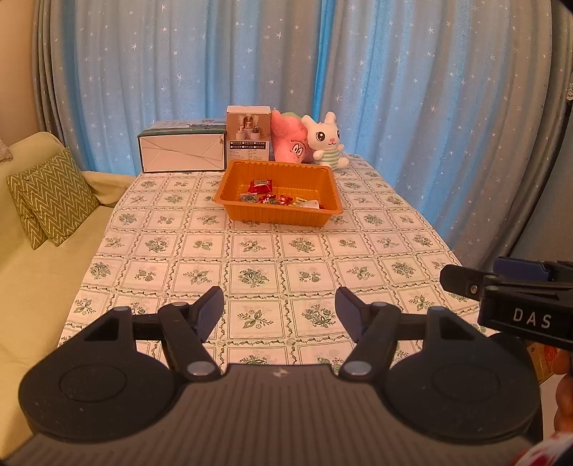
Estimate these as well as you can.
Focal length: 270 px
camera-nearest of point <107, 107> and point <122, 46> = point <122, 46>
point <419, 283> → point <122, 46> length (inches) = 56.1
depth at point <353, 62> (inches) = 31.8
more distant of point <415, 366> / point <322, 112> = point <322, 112>
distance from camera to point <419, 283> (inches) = 18.7
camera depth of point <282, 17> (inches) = 30.1
